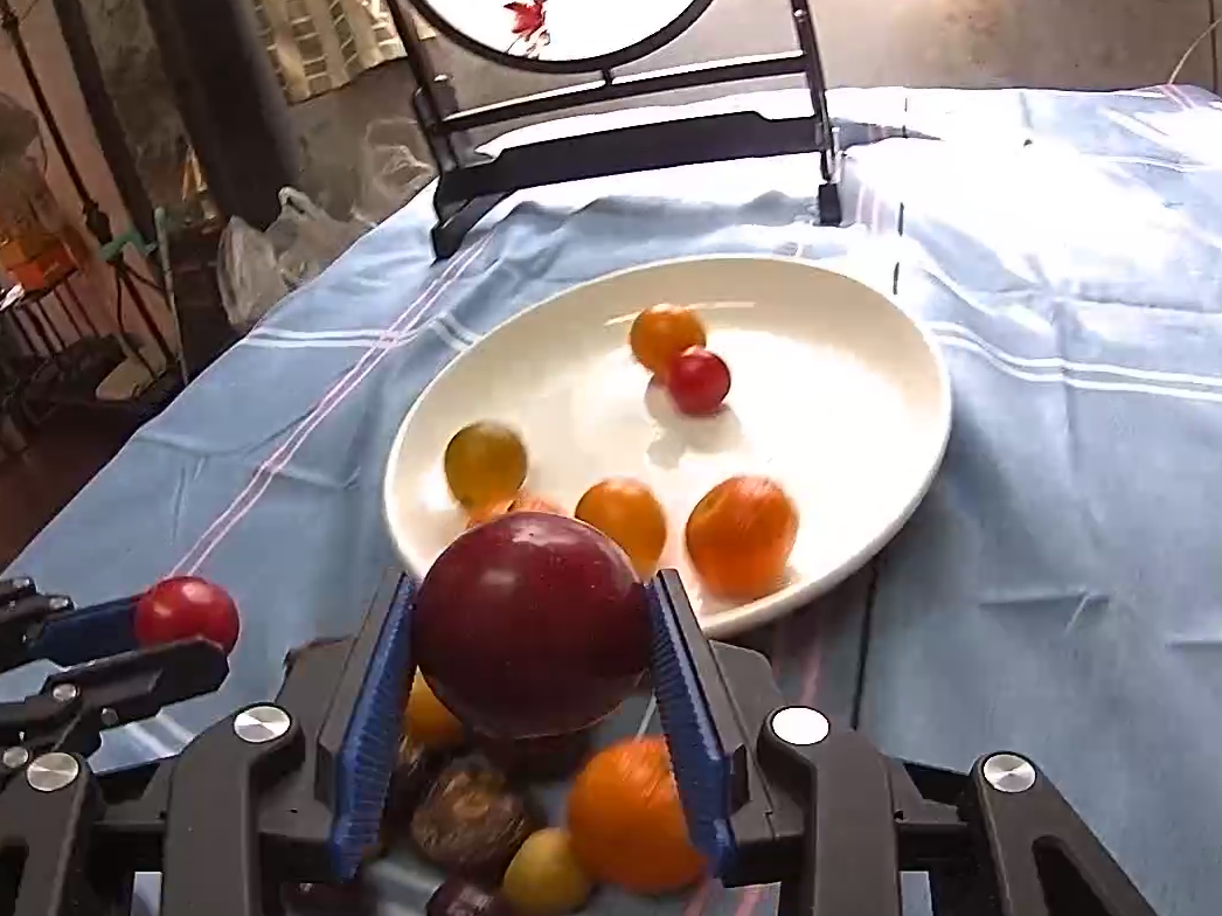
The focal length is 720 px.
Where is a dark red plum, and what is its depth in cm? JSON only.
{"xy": [530, 624], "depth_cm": 11.1}
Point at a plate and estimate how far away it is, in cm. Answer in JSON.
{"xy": [881, 338], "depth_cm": 31.1}
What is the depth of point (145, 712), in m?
0.161
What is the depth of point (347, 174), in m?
1.586
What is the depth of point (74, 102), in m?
1.685
